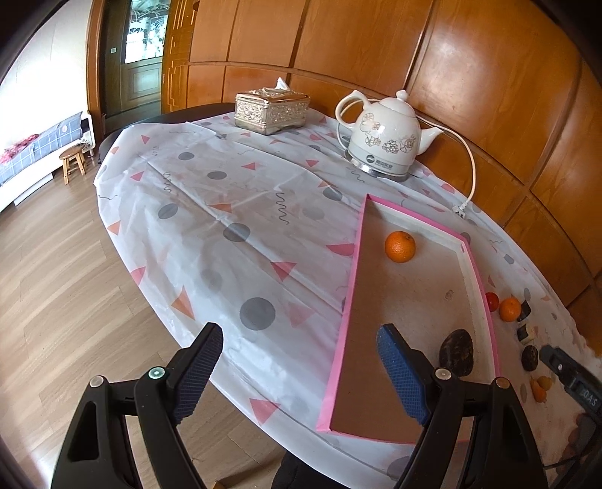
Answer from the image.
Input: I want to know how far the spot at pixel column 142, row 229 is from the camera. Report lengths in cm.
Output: 23.3 cm
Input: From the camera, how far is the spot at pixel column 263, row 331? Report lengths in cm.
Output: 18.1 cm
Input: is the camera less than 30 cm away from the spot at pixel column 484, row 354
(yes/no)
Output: yes
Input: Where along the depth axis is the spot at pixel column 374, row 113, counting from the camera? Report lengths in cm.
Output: 36.5 cm
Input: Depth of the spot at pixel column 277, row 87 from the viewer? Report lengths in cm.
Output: 45.9 cm
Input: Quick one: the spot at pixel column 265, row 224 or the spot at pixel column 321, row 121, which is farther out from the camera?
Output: the spot at pixel column 321, row 121
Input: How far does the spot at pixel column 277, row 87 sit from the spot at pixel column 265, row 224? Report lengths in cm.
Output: 44.1 cm
